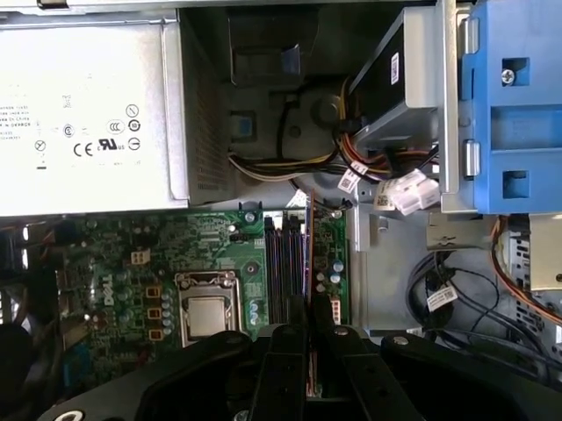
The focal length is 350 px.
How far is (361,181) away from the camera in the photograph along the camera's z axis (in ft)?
0.964

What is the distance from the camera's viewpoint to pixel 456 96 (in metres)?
0.137

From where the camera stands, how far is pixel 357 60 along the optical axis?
0.770ft

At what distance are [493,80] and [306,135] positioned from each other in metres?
0.174

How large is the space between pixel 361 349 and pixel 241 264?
0.197 metres

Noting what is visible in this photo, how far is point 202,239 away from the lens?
0.953 feet

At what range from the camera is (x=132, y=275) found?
292mm

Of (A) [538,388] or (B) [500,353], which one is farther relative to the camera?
(B) [500,353]

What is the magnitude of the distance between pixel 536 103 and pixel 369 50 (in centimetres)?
10.7

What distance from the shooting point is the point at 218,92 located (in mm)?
247

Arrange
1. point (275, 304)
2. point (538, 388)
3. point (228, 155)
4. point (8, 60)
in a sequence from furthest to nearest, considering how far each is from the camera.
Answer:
point (275, 304)
point (228, 155)
point (8, 60)
point (538, 388)

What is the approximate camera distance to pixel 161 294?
0.291 m

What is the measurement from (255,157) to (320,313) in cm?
18.0

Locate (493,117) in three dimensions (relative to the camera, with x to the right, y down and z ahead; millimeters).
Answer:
(84, -39, 137)

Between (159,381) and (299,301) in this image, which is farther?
(299,301)

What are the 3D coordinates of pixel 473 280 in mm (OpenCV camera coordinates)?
(171, 59, 307)

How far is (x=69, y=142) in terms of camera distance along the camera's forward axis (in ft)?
0.470

